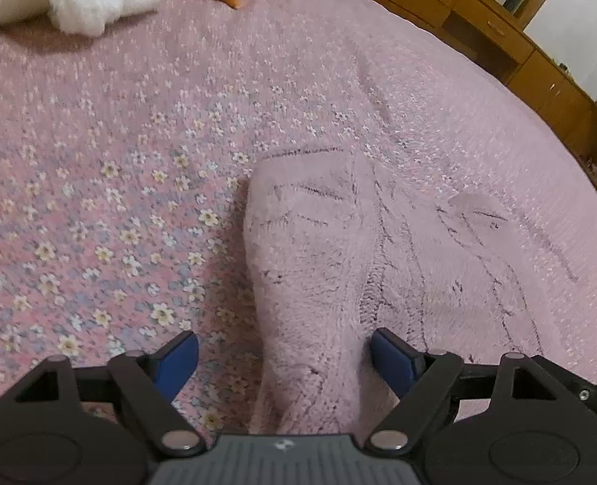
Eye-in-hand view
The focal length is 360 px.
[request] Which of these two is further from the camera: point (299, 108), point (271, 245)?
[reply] Point (299, 108).
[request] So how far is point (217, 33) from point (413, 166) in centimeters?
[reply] 28.7 cm.
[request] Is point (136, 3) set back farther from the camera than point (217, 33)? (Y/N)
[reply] N.
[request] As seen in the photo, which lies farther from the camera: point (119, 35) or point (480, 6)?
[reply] Point (480, 6).
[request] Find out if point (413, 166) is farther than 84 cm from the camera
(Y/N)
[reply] N.
